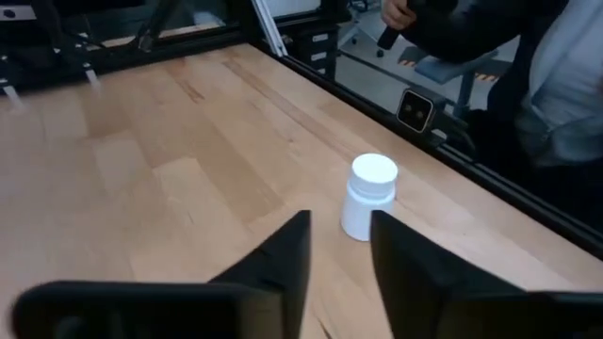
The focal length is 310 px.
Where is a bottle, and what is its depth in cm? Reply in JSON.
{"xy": [373, 173], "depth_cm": 23.1}
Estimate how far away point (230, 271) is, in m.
0.064
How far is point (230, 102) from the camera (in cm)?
45.6
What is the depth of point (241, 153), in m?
0.361
